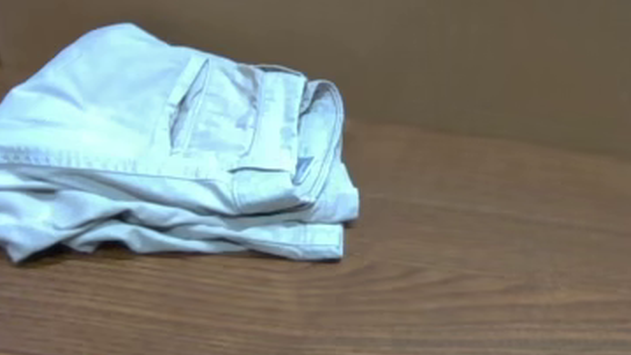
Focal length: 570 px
nearest pick (the spot at pixel [159, 197], the spot at pixel [340, 118]) = the spot at pixel [159, 197]
the spot at pixel [436, 159] camera range = 54.8 centimeters
farther of the spot at pixel [449, 289] and the spot at pixel [347, 62] = the spot at pixel [347, 62]
point-to-point distance the spot at pixel [347, 62]–the spot at pixel [369, 204] = 18.4 centimeters
distance camera to the spot at pixel [369, 204] = 46.5 centimeters
camera depth of the spot at pixel [324, 257] = 39.4 centimeters
